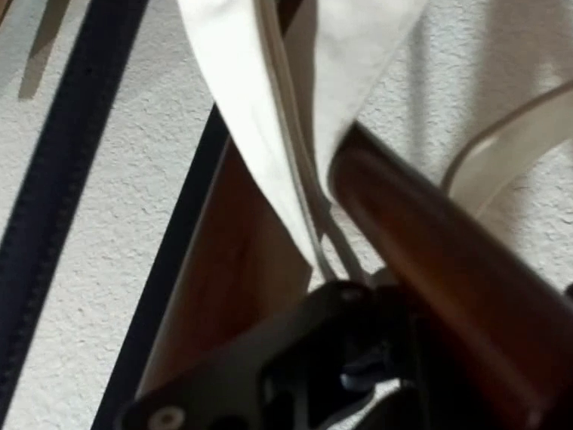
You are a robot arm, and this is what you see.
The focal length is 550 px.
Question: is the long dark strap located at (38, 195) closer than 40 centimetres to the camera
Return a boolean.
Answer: true

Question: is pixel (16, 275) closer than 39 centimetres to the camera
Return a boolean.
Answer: true

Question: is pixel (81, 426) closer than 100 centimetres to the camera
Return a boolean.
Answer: true

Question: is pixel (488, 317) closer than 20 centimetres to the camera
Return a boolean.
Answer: true

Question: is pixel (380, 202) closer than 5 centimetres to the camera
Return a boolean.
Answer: false

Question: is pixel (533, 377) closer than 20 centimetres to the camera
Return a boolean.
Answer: true

